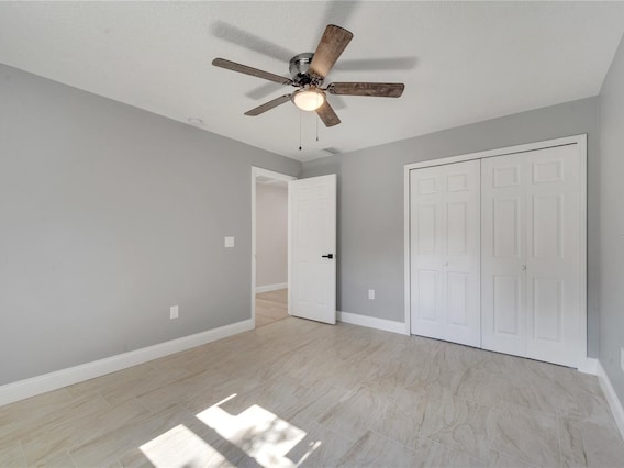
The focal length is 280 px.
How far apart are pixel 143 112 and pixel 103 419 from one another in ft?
8.63

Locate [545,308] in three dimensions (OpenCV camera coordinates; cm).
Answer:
(226, 72, 275)

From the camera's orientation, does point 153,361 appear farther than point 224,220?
No

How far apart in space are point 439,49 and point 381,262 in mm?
2475

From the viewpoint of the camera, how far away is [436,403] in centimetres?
208

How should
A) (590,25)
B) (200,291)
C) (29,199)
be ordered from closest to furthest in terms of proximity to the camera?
(590,25)
(29,199)
(200,291)

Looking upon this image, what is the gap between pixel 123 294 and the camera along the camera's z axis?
8.60ft

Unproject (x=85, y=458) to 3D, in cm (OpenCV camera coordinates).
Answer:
(-127, 126, 155)

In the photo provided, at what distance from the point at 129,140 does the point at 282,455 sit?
289 cm

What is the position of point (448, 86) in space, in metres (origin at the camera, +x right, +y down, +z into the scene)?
(1.15, -1.24, 2.37)

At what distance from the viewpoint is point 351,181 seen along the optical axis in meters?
4.06

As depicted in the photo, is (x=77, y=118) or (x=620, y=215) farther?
(x=77, y=118)

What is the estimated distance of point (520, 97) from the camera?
8.42 ft

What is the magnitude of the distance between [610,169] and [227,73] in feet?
9.98

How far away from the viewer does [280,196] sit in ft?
23.0

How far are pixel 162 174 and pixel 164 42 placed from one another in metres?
1.39

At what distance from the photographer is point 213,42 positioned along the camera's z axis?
1.83m

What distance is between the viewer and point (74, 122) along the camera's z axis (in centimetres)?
234

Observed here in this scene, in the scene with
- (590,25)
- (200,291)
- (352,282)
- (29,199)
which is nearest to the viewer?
(590,25)

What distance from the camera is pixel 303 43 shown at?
5.98ft

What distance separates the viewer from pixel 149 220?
2.81m

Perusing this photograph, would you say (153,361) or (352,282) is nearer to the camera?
(153,361)

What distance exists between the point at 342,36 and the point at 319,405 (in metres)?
2.36
